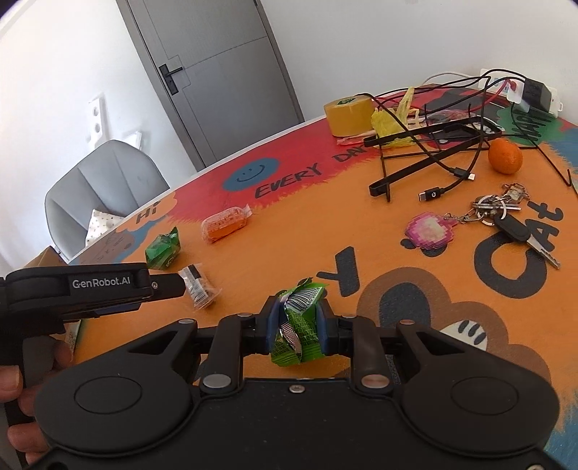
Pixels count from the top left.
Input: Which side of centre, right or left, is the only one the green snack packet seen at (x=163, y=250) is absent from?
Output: Right.
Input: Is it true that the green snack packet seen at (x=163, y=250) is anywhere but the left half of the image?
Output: No.
